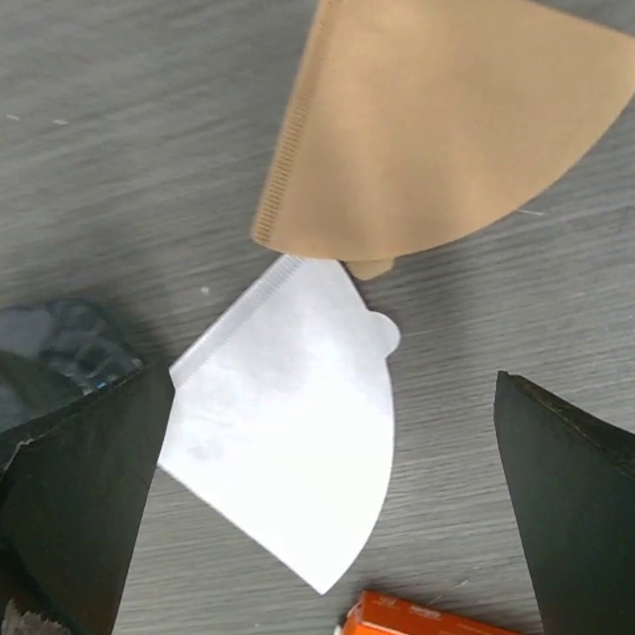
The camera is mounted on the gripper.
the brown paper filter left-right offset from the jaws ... Right 1.8 inches.
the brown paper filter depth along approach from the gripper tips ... 4.4 inches.
